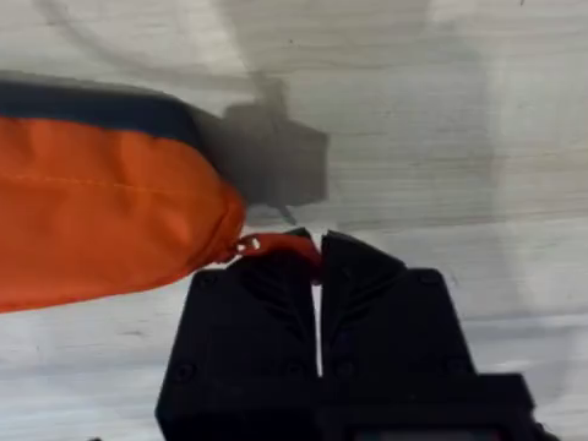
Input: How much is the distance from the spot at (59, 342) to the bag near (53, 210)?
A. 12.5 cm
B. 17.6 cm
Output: B
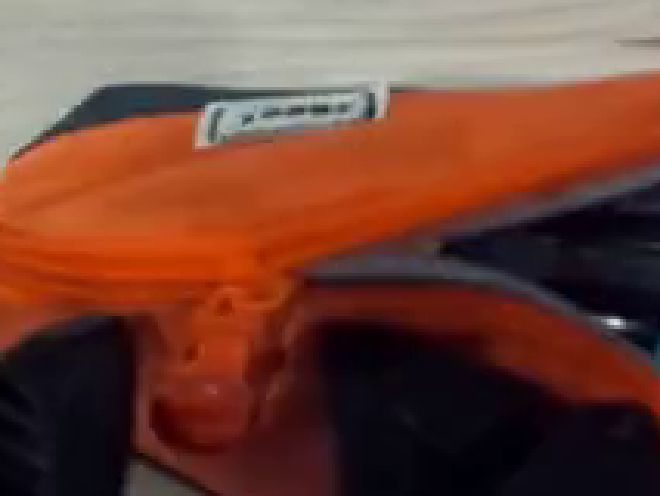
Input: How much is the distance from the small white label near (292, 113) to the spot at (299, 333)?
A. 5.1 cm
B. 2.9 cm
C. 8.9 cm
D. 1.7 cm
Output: A
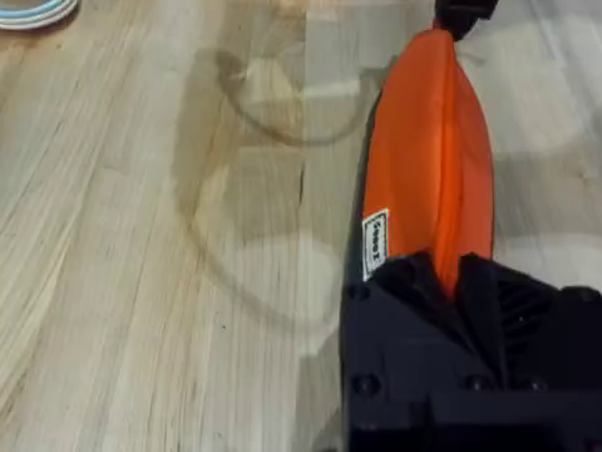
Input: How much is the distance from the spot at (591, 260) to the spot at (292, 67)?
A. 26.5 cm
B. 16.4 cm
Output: A
